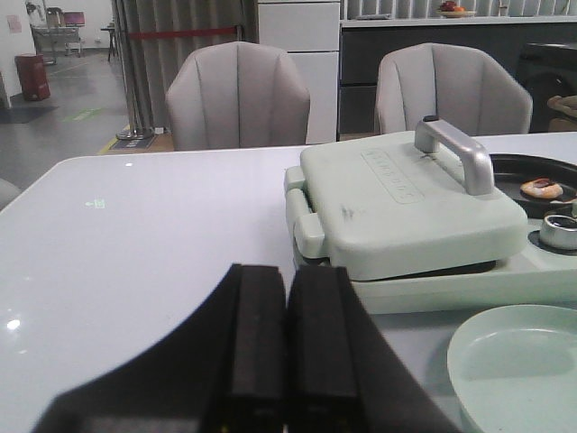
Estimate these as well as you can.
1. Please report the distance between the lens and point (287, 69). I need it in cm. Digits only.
160.2
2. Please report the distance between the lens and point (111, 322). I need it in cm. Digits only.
41.8
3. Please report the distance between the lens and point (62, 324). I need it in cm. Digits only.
41.7
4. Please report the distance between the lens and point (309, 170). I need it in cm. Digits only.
50.5
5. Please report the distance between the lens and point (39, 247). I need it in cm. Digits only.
55.7
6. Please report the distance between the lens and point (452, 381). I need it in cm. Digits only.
31.1
